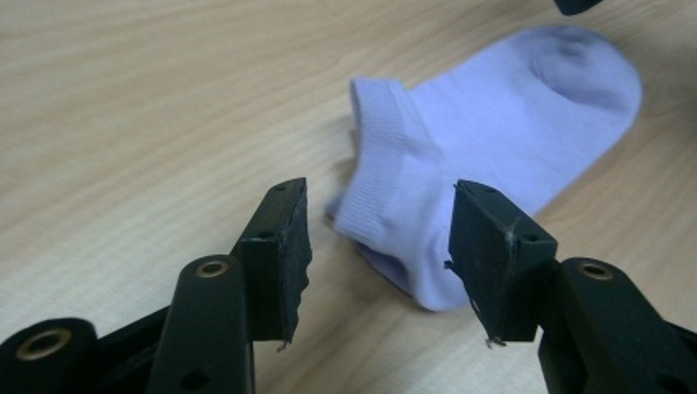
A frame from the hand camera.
whats closer to the camera the point at (300, 256) or the point at (158, 261)
Answer: the point at (300, 256)
What's the distance from my viewpoint to the cuff at pixel (382, 156) (mm)?
Answer: 126mm
What's the depth to the point at (30, 96) (mm)?
Answer: 158mm
What distance separates the point at (295, 206) from the camera (mm)?
Answer: 89mm
distance camera the point at (263, 279)
Give it in mm.
Answer: 75mm
which is deeper the point at (239, 279) or the point at (306, 361)
Answer: the point at (306, 361)
What distance separates the point at (158, 261) from the cuff at pixel (382, 156) (mm)?
Answer: 90mm
Estimate, in the real 3D scene, the distance from the point at (295, 206) to the point at (239, 279). Give it in mm.
Answer: 26mm
